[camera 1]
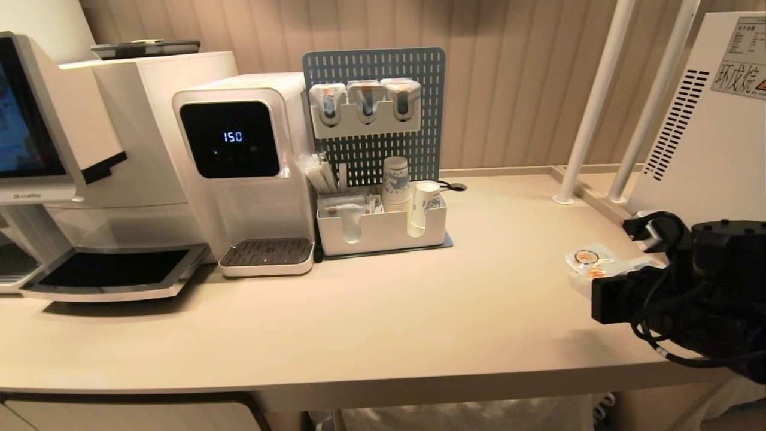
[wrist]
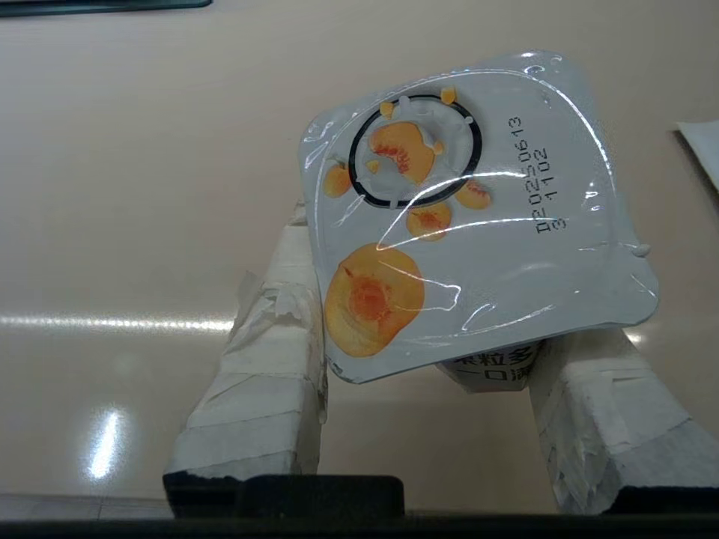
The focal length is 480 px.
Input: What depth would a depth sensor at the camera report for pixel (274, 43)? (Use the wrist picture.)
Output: I'd say 30.9 centimeters.
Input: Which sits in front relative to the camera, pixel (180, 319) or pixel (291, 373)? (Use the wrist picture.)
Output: Pixel (291, 373) is nearer.
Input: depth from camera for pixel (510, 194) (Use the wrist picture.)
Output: I'd estimate 9.4 centimeters.
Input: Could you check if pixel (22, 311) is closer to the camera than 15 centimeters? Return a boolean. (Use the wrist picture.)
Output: False
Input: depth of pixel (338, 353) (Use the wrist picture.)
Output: It's 9.3 centimeters away.
